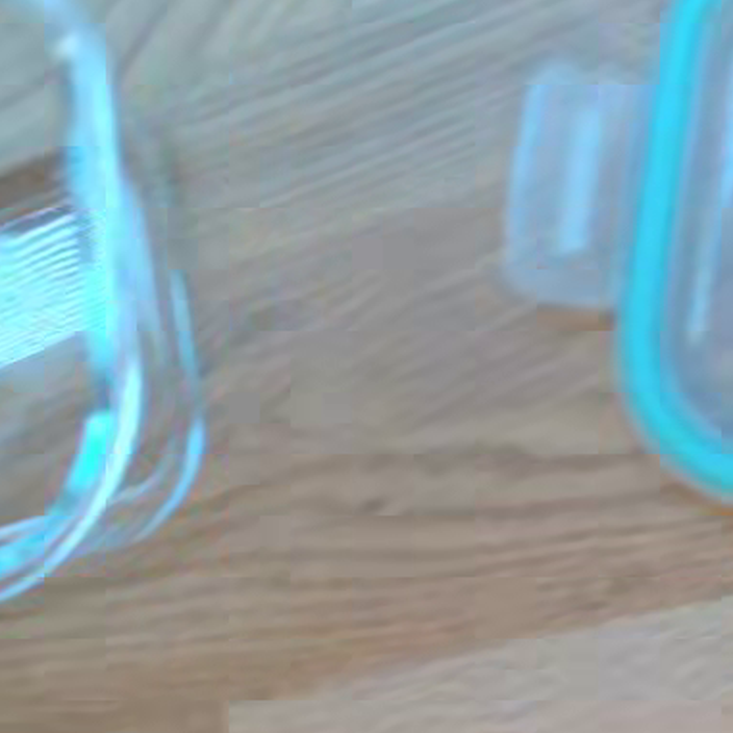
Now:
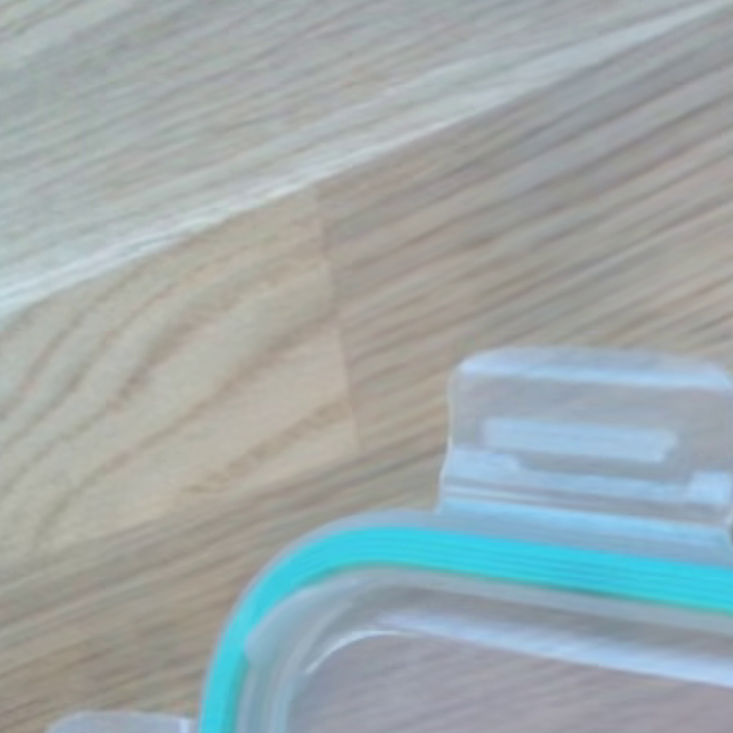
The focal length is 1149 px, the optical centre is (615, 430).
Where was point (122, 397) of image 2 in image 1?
out of view
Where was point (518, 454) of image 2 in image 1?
out of view
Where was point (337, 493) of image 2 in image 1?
out of view
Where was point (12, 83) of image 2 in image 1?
out of view
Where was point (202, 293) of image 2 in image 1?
out of view
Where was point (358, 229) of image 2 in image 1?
out of view
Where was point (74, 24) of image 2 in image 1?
out of view
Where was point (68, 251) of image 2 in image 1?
out of view
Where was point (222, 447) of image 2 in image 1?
out of view
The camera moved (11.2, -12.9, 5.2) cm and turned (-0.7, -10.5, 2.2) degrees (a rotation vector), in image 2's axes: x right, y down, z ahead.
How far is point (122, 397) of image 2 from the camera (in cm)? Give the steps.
Same point in image 1: out of view, so can't triangulate
Depth by eye ≈ 22.0 cm
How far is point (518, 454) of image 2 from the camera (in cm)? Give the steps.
Same point in image 1: out of view, so can't triangulate
Depth by eye ≈ 18.3 cm
